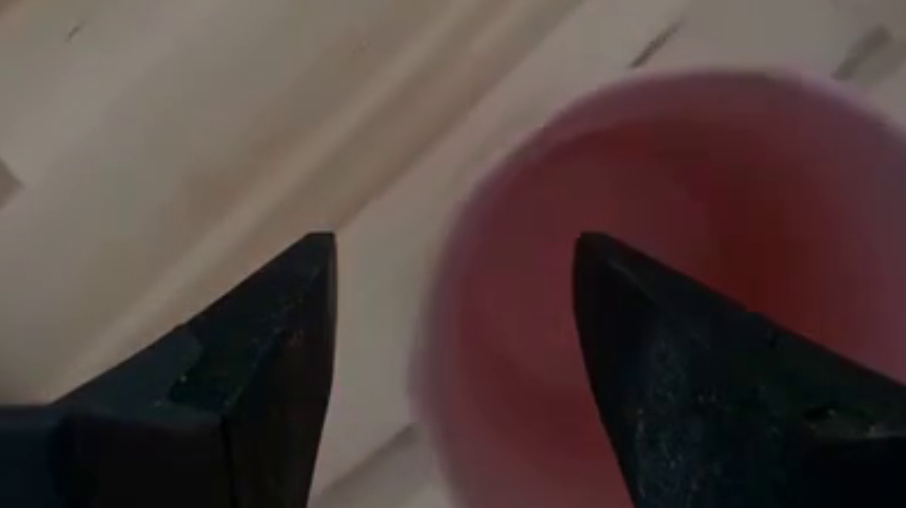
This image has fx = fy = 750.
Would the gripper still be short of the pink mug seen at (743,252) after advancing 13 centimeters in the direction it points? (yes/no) No
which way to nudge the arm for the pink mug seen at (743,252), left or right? right
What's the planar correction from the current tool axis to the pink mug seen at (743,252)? 7.8 centimeters right and 3.7 centimeters down
